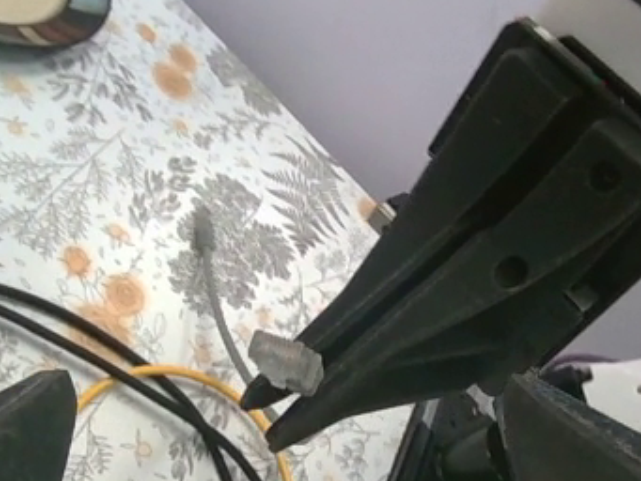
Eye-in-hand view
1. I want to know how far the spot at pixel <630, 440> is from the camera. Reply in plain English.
That's 0.105 m.
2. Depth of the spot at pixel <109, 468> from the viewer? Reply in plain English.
Maybe 0.413 m.
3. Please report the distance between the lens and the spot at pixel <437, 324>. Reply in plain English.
About 0.196 m from the camera.
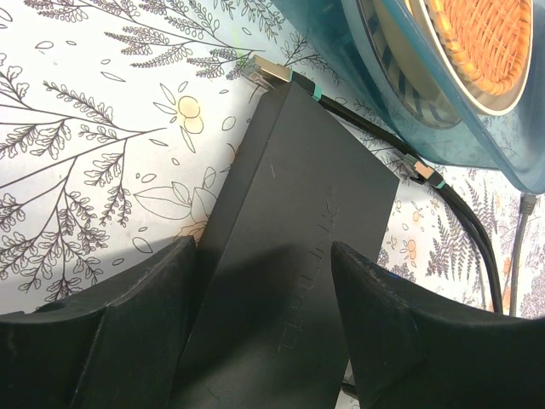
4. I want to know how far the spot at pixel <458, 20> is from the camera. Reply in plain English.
That's 0.209 m.
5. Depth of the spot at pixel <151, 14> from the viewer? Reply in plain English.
Maybe 0.141 m.
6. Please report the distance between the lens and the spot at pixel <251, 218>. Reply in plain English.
About 0.143 m from the camera.
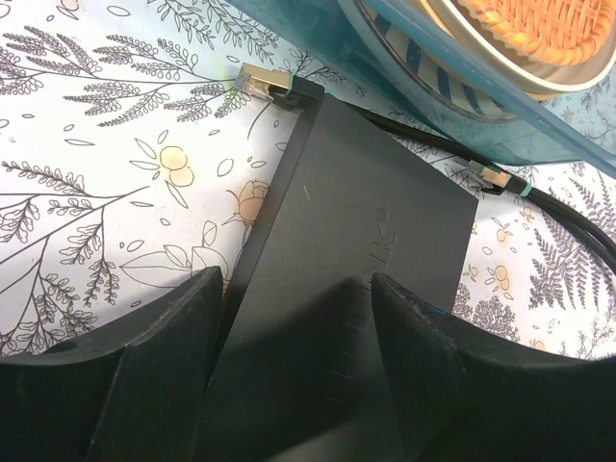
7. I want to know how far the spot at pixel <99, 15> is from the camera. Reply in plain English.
That's 0.144 m.
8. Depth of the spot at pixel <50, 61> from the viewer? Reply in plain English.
Maybe 0.135 m.
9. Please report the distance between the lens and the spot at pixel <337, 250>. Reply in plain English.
About 0.152 m from the camera.
